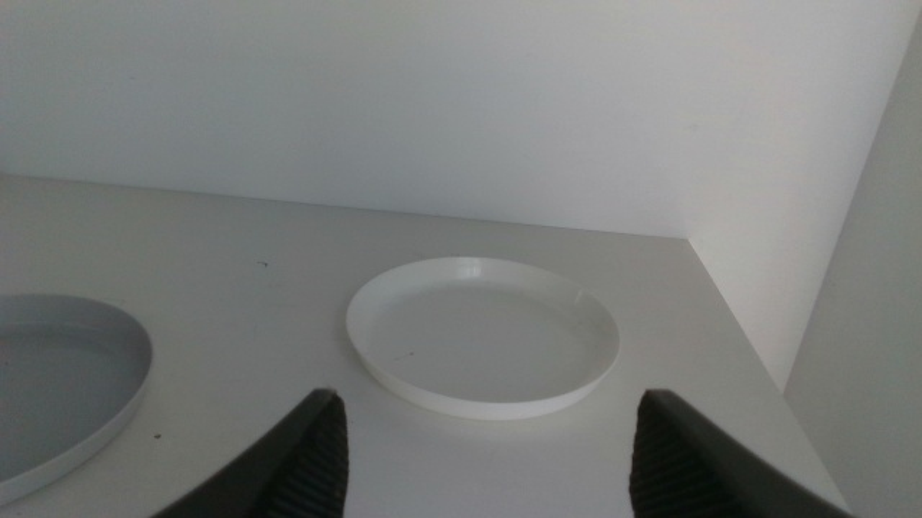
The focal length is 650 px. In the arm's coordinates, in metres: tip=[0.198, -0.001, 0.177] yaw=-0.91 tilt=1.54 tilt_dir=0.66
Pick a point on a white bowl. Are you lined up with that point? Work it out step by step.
White bowl: at (483, 335)
Where the gripper would land if lowered straight down: below the picture
Error right in the picture ~ 0.016 m
Error up in the picture ~ 0.307 m
Picture right, in the arm's axes = (cos(yaw), sin(yaw)) = (cos(-0.91), sin(-0.91)) = (0.614, -0.790)
Picture up, in the arm's axes = (-sin(yaw), cos(yaw)) = (0.790, 0.614)
Move = error right * picture right + error up * picture up = 0.016 * (0.614, -0.790) + 0.307 * (0.790, 0.614) = (0.252, 0.176) m
Goal = tip + move = (0.198, -0.001) + (0.252, 0.176) = (0.450, 0.175) m
Distance to move = sqrt(0.252**2 + 0.176**2) = 0.307 m
Lined up (within 0.02 m)? 0.307 >= 0.02, so no
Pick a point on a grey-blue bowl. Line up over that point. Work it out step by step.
Grey-blue bowl: at (51, 382)
Where the gripper would land if lowered straight down: below the picture
Error right in the picture ~ -0.236 m
Error up in the picture ~ 0.221 m
Picture right, in the arm's axes = (cos(yaw), sin(yaw)) = (cos(-0.91), sin(-0.91)) = (0.614, -0.790)
Picture up, in the arm's axes = (-sin(yaw), cos(yaw)) = (0.790, 0.614)
Move = error right * picture right + error up * picture up = -0.236 * (0.614, -0.790) + 0.221 * (0.790, 0.614) = (0.030, 0.322) m
Goal = tip + move = (0.198, -0.001) + (0.030, 0.322) = (0.228, 0.321) m
Distance to move = sqrt(0.030**2 + 0.322**2) = 0.323 m
Lined up before moving (within 0.02 m)? 0.323 >= 0.02, so no
